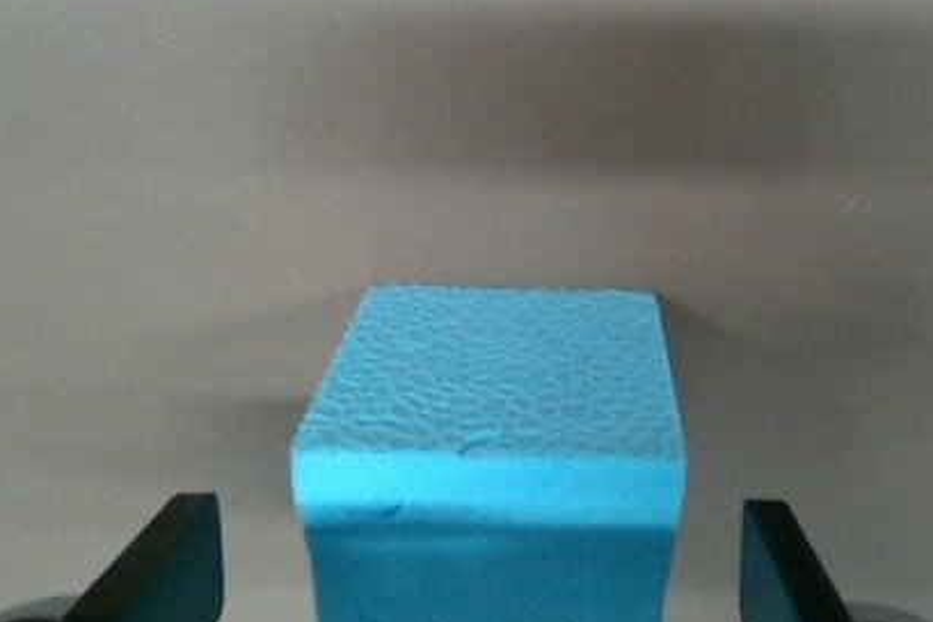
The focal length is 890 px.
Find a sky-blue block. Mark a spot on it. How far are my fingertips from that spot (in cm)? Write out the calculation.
Where the fingertips would meet: at (489, 520), depth ≈ 16.4 cm
Sky-blue block: at (488, 451), depth ≈ 13.7 cm
Ahead = object depth - fingertip depth = 13.7 - 16.4 = -2.7 cm
Right of the fingertips ≈ 0.2 cm
Down from the fingertips ≈ -2.1 cm
Total distance = √(ahead² + right² + down²) = √((-2.7)² + 0.2² + (-2.1)²) = 3.4 cm
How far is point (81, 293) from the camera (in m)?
0.192
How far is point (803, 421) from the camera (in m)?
0.198
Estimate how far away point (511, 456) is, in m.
0.135
